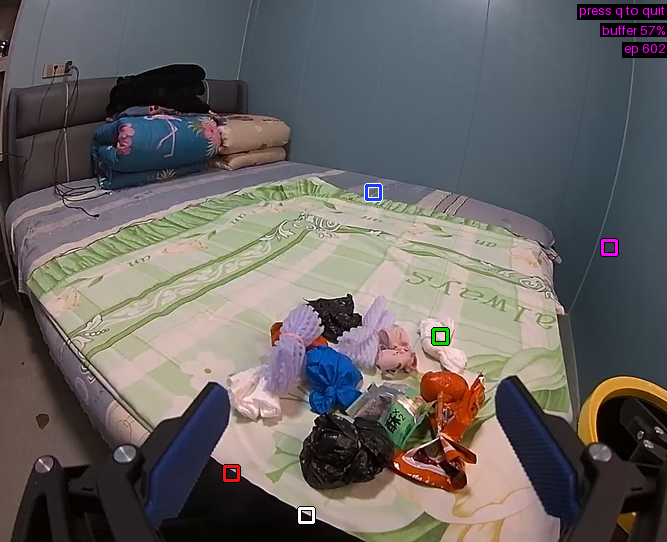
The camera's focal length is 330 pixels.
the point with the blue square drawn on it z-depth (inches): 59
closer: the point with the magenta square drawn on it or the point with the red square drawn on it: point with the red square drawn on it
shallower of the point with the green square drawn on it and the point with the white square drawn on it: point with the white square drawn on it
